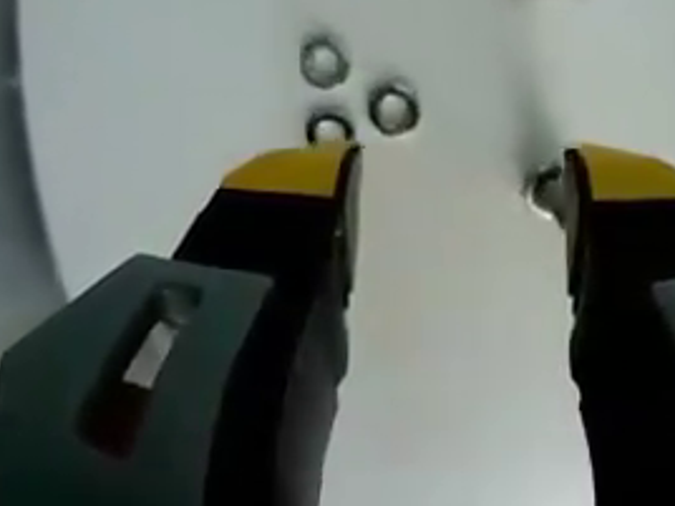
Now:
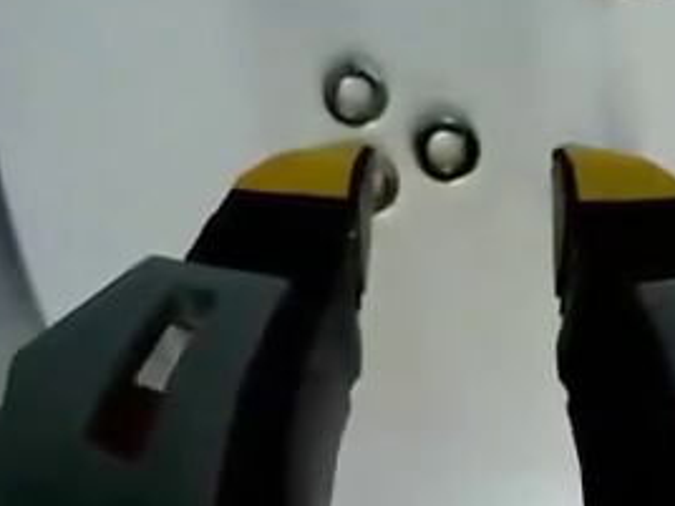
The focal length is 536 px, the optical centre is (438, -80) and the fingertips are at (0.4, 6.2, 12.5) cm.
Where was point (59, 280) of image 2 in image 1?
[77, 246]
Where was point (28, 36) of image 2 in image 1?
[60, 22]
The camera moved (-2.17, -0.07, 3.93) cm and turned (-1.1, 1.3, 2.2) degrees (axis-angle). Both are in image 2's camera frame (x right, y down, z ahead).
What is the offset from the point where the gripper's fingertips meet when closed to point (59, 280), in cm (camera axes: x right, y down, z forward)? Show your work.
Match in image 1: (77, 246)
Lens distortion: too large to triangulate
Depth by eye ≈ 13.1 cm
Right of the camera ≈ -14.7 cm
Down from the camera ≈ 13.9 cm
Offset = (right, down, depth) - fingertips = (-14.7, 13.9, 13.1) - (0.4, 6.2, 12.5) = (-15.1, 7.7, 0.6) cm
Between the fingers? no
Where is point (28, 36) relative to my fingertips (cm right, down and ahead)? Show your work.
Match in image 1: (60, 22)
Lens distortion: too large to triangulate
Depth by eye ≈ 15.7 cm
Right of the camera ≈ -15.7 cm
Down from the camera ≈ 4.4 cm
Offset = (right, down, depth) - fingertips = (-15.7, 4.4, 15.7) - (0.4, 6.2, 12.5) = (-16.1, -1.8, 3.2) cm
Between the fingers? no
